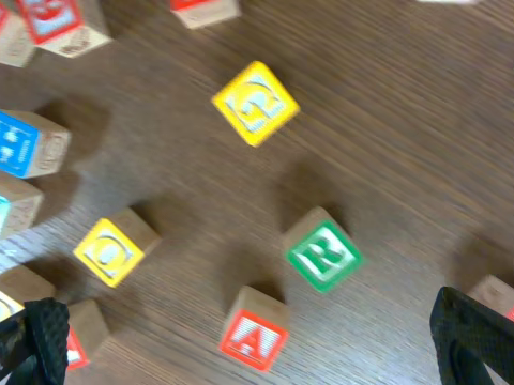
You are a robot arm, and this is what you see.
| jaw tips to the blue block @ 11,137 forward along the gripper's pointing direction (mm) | 113 |
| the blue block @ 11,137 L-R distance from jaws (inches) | 4.9 left |
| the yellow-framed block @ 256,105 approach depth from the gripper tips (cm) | 10.3 |
